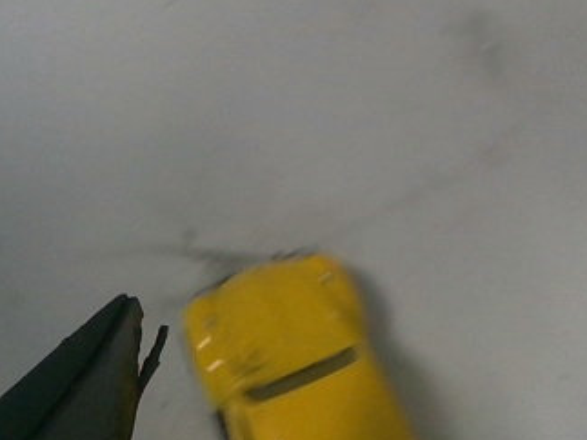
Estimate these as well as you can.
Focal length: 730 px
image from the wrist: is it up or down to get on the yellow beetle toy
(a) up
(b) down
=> b
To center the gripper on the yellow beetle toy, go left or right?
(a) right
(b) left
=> b
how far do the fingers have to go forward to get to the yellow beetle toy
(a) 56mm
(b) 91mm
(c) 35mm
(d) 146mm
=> c
